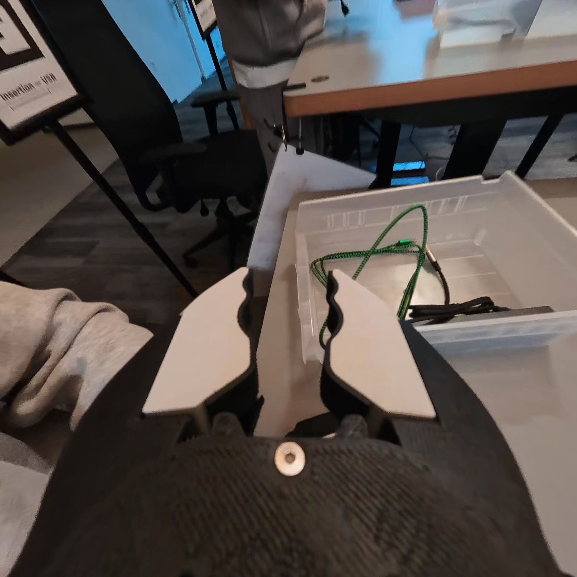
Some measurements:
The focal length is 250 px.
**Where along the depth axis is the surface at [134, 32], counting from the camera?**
It's 2.94 m away.

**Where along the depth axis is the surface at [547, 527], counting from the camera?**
It's 0.21 m away.

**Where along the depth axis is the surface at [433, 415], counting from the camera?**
It's 0.06 m away.

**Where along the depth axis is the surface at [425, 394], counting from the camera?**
It's 0.07 m away.

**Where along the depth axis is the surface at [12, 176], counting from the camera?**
It's 2.68 m away.

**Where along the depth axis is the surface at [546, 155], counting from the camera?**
It's 1.59 m away.

